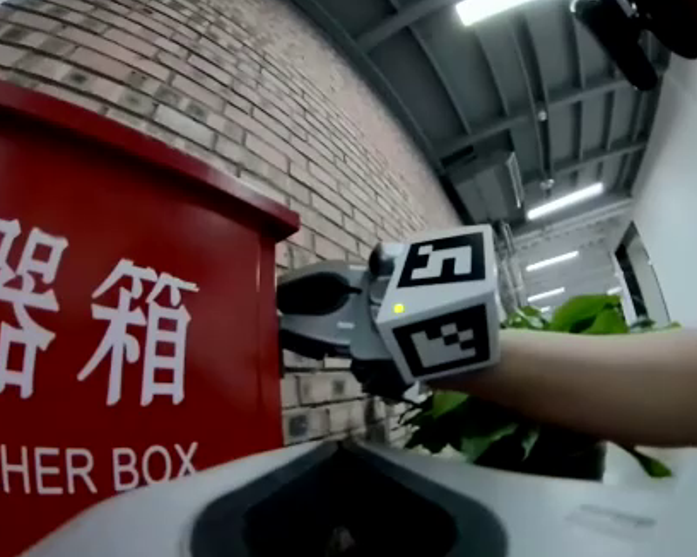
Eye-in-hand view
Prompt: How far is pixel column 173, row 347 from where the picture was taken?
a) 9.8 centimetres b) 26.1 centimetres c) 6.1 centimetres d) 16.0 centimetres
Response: a) 9.8 centimetres

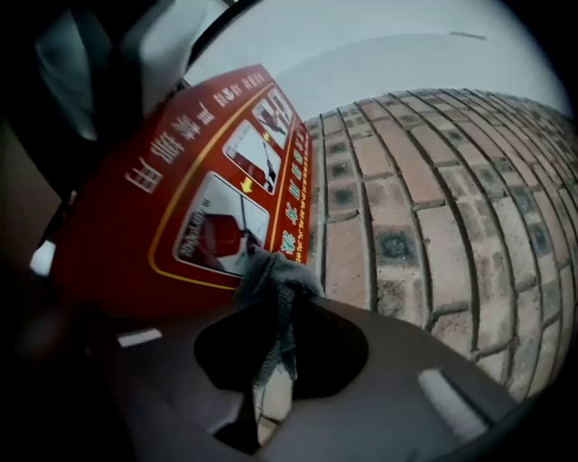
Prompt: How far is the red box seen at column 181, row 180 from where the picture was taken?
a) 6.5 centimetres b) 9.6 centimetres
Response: a) 6.5 centimetres

